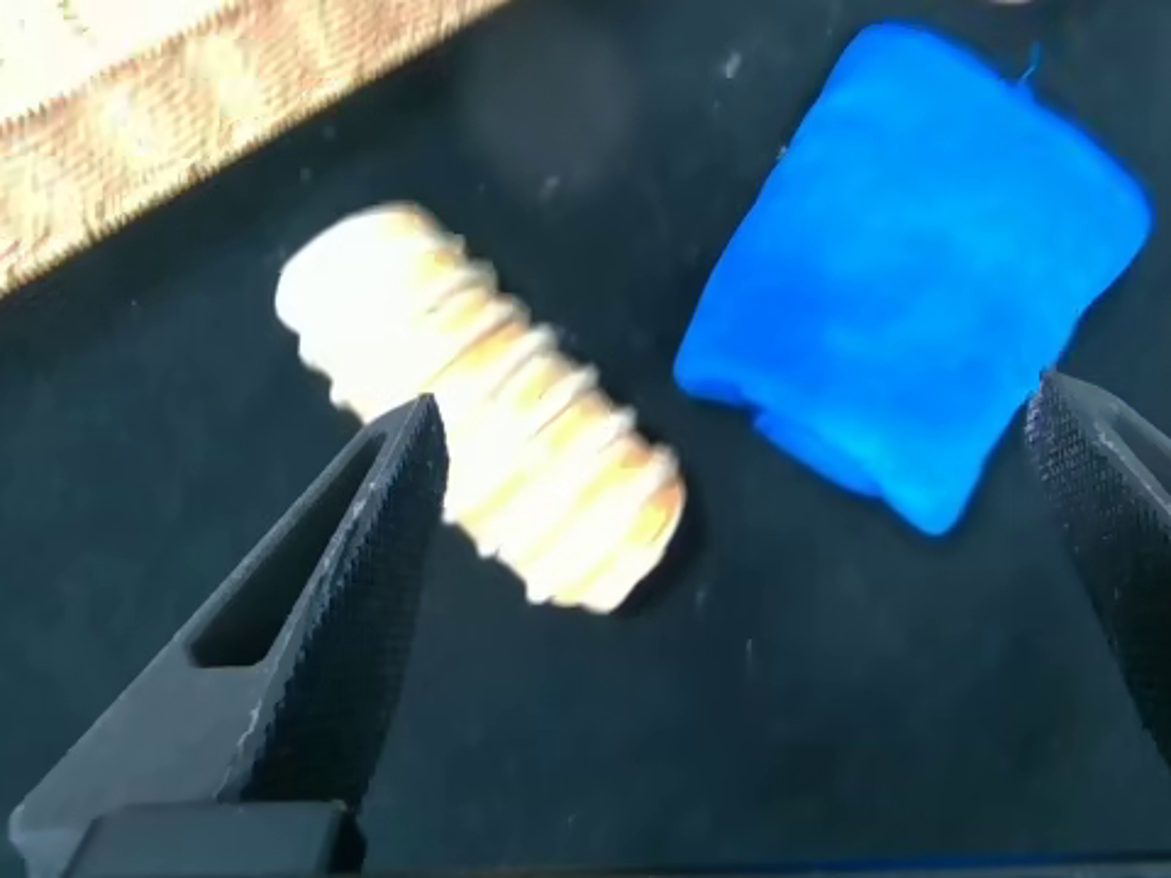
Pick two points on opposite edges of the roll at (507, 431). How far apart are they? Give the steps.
Actual size ≈ 14.3 cm
Opposite edges: (315, 240), (648, 572)
Size in the image = √((648 - 315)² + (572 - 240)²) = 470 px
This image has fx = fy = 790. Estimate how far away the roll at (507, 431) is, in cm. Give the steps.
Depth = focal length × actual size / size in the image = 790 × 14.3 / 470 = 24.0 cm
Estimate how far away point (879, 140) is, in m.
0.268
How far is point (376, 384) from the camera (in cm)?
23.6
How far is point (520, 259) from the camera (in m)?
0.276
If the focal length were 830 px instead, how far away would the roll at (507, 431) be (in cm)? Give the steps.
Depth = focal length × actual size / size in the image = 830 × 14.3 / 470 = 25.3 cm
